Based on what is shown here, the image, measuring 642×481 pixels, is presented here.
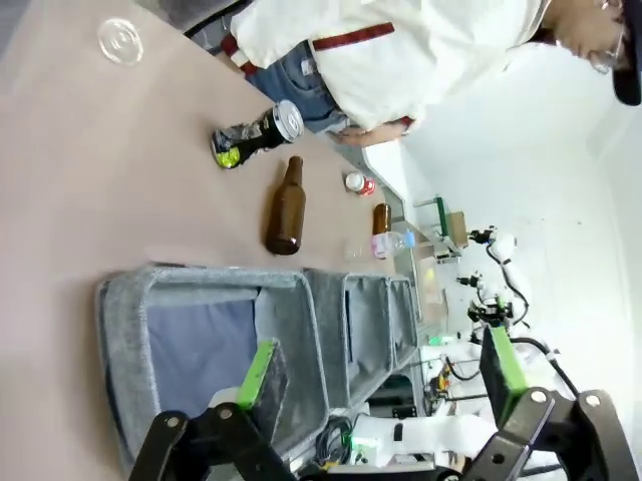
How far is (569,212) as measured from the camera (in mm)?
3068

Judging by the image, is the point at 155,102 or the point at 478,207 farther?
the point at 478,207

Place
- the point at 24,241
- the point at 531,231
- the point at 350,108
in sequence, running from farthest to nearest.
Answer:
1. the point at 531,231
2. the point at 350,108
3. the point at 24,241

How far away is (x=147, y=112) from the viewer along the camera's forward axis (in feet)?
1.286

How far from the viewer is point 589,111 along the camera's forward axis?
267.0 cm

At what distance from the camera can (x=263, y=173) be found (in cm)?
60.8

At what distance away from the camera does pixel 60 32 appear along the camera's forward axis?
274mm

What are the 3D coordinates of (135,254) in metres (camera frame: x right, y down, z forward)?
(-0.197, 0.008, 0.353)

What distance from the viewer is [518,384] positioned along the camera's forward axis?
0.094 m

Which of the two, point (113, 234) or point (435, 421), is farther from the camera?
point (435, 421)

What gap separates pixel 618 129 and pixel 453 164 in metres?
1.860

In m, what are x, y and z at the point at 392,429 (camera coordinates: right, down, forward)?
(0.206, 0.525, 0.936)

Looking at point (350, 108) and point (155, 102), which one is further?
point (350, 108)

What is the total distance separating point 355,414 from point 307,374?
65.4cm

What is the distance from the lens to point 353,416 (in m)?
1.020

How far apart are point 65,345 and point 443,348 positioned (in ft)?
6.707

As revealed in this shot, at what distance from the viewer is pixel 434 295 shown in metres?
2.268

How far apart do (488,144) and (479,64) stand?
308.8cm

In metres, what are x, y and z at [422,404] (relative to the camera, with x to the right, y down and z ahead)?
(0.606, 0.941, 1.964)

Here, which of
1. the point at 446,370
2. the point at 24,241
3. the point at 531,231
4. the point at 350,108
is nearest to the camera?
the point at 24,241

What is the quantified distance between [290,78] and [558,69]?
9.509 ft

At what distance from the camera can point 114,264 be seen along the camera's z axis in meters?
0.326

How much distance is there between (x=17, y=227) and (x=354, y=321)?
2.216ft
